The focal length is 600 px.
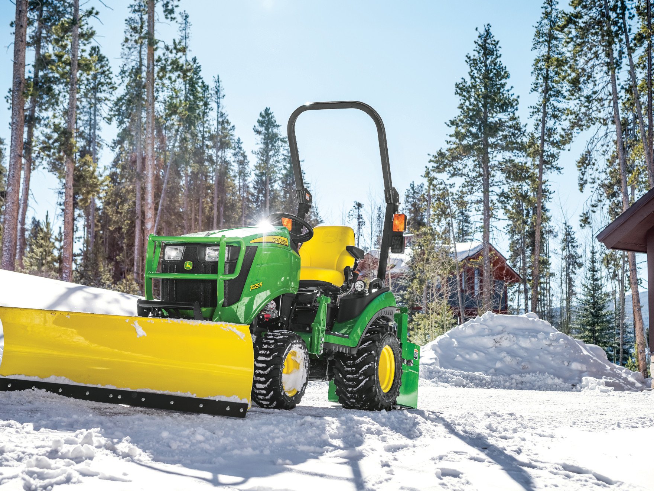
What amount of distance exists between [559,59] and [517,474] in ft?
60.4

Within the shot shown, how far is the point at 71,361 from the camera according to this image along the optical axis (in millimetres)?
4941

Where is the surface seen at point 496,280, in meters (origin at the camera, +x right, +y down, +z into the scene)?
(9.26, 1.91, 32.51)

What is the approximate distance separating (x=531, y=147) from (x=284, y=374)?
1063 inches

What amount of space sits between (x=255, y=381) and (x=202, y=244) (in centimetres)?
121

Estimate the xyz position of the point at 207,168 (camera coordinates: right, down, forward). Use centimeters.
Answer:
(-974, -625, 4871)

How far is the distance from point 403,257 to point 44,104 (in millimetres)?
22161

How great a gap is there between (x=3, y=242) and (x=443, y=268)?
685 inches

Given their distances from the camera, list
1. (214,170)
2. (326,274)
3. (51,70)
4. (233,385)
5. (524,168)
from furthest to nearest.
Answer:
1. (214,170)
2. (524,168)
3. (51,70)
4. (326,274)
5. (233,385)

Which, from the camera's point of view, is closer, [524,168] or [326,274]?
[326,274]

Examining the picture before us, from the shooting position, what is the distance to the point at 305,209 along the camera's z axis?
21.1 ft

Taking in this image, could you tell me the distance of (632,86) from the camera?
1842 cm

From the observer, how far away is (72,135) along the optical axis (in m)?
20.1

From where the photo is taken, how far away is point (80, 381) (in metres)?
4.89

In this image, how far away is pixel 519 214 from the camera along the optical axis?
3115 centimetres

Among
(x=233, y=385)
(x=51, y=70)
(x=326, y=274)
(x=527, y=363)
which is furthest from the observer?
(x=51, y=70)

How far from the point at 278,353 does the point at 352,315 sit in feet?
4.44

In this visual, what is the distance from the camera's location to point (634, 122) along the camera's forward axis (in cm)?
1945

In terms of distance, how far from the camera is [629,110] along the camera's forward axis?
1945 centimetres

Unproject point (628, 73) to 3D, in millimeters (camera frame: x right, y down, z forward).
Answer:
(9417, -5380, 18546)

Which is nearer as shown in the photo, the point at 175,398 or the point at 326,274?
the point at 175,398

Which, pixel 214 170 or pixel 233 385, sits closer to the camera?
pixel 233 385

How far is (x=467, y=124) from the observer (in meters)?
28.4
